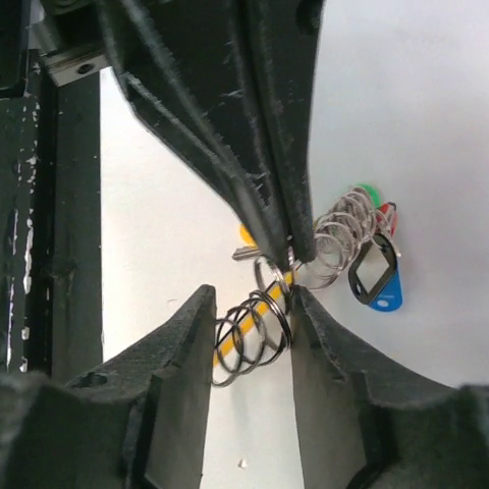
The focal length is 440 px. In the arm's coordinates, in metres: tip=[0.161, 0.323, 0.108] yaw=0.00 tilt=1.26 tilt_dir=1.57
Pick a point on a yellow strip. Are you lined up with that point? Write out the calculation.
Yellow strip: pixel (248, 323)
Spot straight below the gripper: (249, 342)
Gap right in the image ≈ -0.002 m
Gap up in the image ≈ 0.011 m
Image right, in the arm's axes = (cos(yaw), sin(yaw)) = (cos(0.00), sin(0.00)) = (1.000, 0.000)
Image up, in the arm's axes = (-sin(yaw), cos(yaw)) = (0.000, 1.000)
Move = gap right × image right + gap up × image up = -0.002 × (1.000, 0.000) + 0.011 × (0.000, 1.000) = (-0.002, 0.011) m
Goal = tip + move = (0.161, 0.323) + (-0.002, 0.011) = (0.159, 0.334) m
Length of the move = √((-0.002)² + 0.011²) = 0.011 m
Lined up (within 0.02 m)? 0.011 < 0.02, so yes
